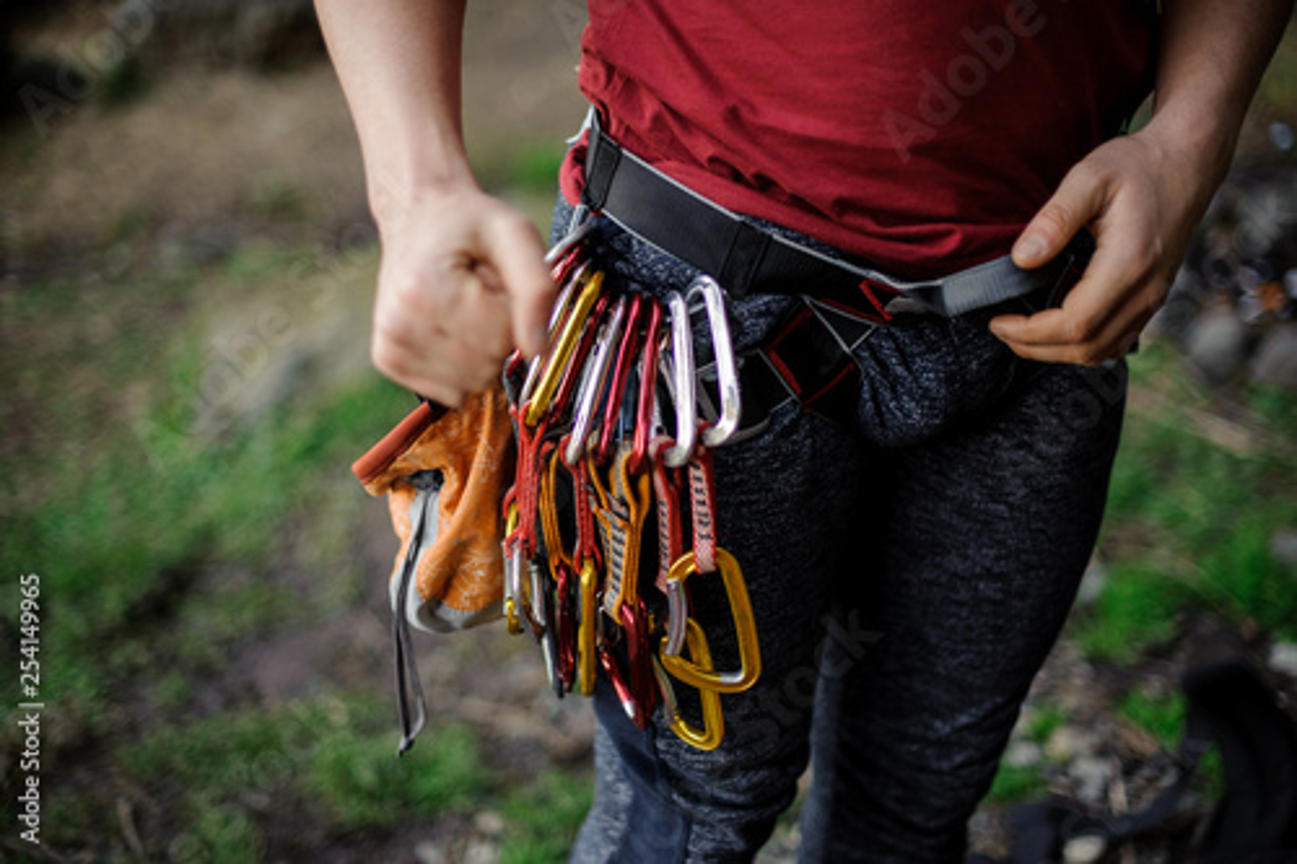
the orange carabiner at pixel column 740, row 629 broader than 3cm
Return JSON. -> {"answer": true}
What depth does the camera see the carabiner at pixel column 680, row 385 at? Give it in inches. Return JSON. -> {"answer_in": 29.3}
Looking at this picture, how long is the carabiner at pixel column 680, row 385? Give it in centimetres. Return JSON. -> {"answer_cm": 9.2}
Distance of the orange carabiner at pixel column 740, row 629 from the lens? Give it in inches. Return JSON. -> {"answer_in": 32.1}
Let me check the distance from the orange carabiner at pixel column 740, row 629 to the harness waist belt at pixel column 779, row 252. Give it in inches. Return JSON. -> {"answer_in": 8.7}
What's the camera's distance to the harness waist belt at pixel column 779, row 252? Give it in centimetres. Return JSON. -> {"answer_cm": 77.7}
